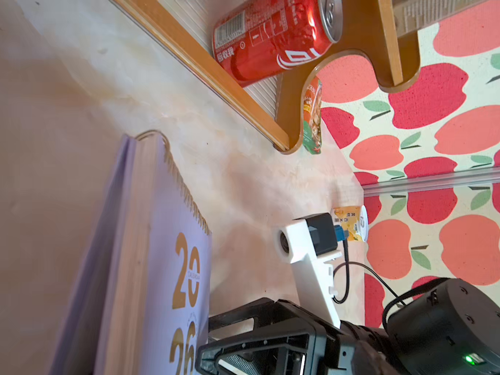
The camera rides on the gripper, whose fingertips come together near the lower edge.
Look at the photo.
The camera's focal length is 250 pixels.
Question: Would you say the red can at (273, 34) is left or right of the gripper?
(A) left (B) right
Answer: B

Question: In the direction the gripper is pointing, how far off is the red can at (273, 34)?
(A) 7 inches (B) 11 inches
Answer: A

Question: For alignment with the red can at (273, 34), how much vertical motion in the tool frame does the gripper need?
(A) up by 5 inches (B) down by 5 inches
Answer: A

